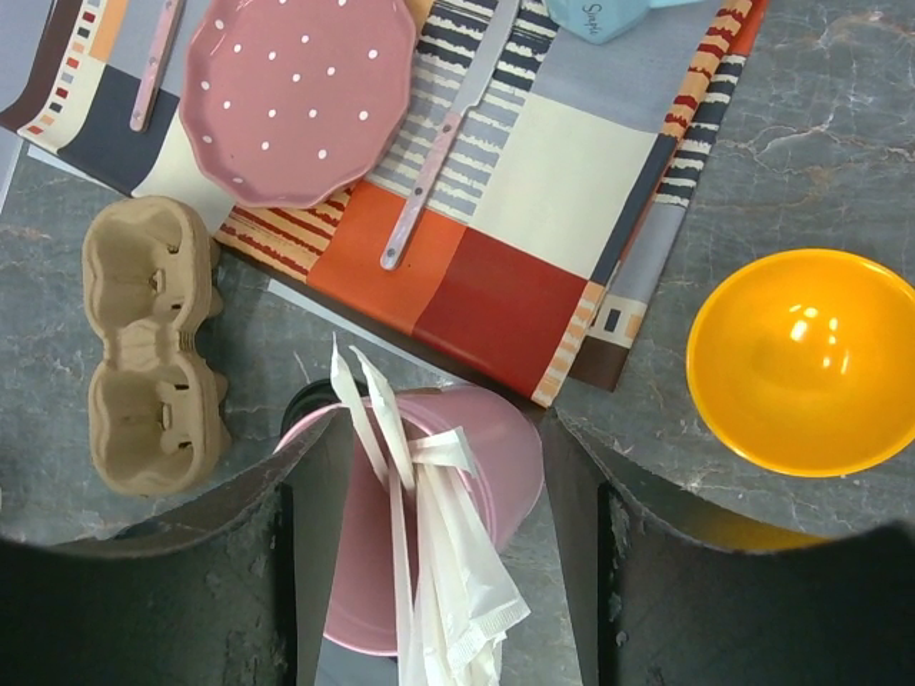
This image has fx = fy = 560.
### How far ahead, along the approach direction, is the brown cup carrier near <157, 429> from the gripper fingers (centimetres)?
Approximately 15.2 centimetres.

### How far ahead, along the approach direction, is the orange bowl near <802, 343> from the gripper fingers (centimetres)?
Approximately 11.3 centimetres.

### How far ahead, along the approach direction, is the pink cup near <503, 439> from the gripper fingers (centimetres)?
Approximately 7.9 centimetres.

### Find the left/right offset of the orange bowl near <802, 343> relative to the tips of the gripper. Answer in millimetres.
Close to 191 millimetres to the right.

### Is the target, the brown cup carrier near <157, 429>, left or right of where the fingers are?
I'm going with left.

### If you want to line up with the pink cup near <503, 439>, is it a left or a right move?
Right, no doubt.

